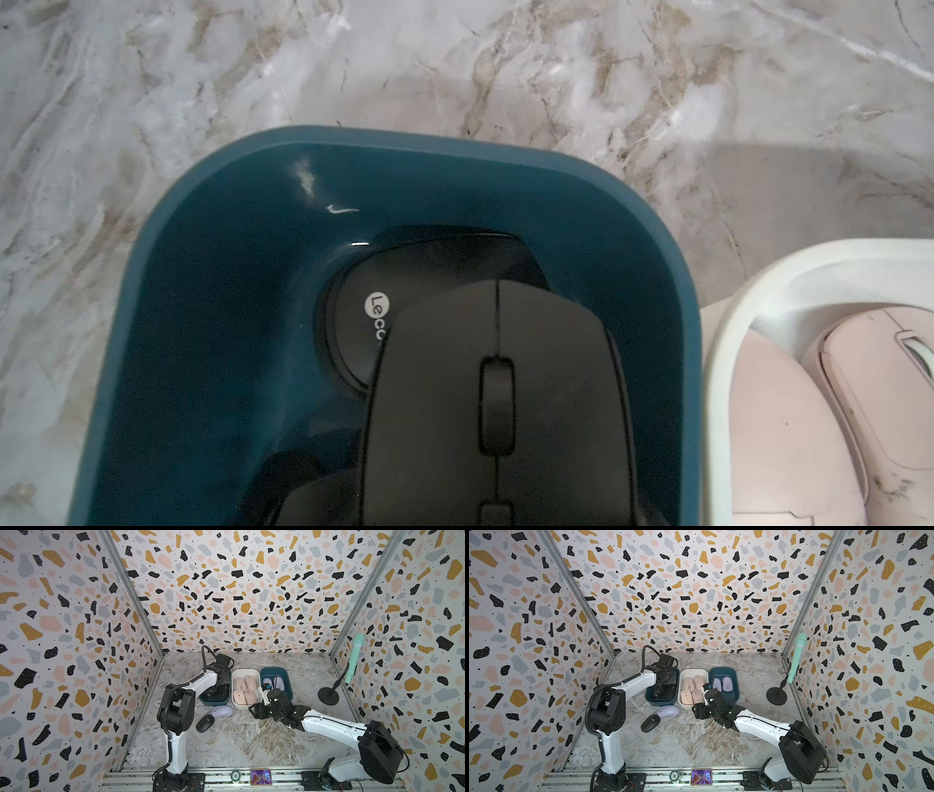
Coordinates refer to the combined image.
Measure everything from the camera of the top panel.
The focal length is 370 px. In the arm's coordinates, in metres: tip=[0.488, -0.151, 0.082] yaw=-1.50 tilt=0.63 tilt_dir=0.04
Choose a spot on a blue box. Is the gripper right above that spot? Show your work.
Blue box: at (192, 308)
Going straight down, the gripper lands at: (484, 506)
Offset right in the image ≈ -0.095 m
Offset up in the image ≈ 0.051 m
Image right, in the arm's axes = (cos(yaw), sin(yaw)) = (cos(-1.50), sin(-1.50)) = (0.071, -0.997)
Image up, in the arm's axes = (-sin(yaw), cos(yaw)) = (0.997, 0.071)
Move = offset right × image right + offset up × image up = -0.095 × (0.071, -0.997) + 0.051 × (0.997, 0.071) = (0.044, 0.098) m
New position = tip + move = (0.488, -0.151) + (0.044, 0.098) = (0.532, -0.053) m
Distance to move = √(0.044² + 0.098²) = 0.107 m
Lined up (within 0.02 m)? 0.107 ≥ 0.02, so no
